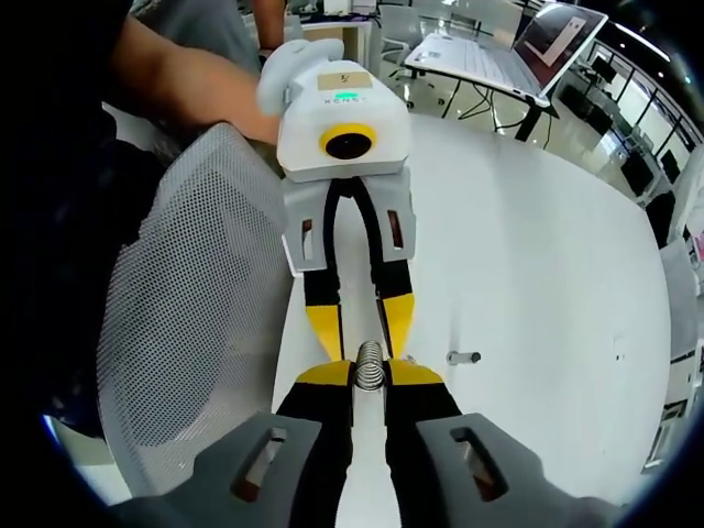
[INFO] the held spring at (371, 358) depth estimate (mm): 122
[INFO] point (443, 219) camera distance (mm): 310
[INFO] point (531, 157) distance from lens (mm): 385
[INFO] point (329, 331) depth (from camera) (mm): 143
[INFO] point (300, 213) distance from viewpoint (mm): 141
[INFO] depth to point (162, 239) (mm): 151
[INFO] closest between point (418, 121) and point (507, 120): point (418, 121)
